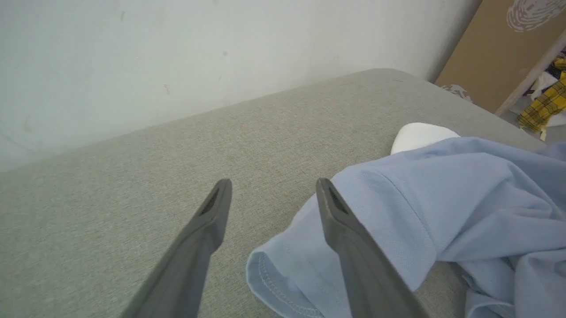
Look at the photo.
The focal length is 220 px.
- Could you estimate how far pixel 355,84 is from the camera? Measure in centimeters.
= 46.7
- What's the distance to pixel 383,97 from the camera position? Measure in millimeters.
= 414
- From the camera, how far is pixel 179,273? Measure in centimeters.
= 6.1
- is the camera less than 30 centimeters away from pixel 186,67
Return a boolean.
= False
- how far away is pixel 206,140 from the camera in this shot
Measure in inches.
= 11.8
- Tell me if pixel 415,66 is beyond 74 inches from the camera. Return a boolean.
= False
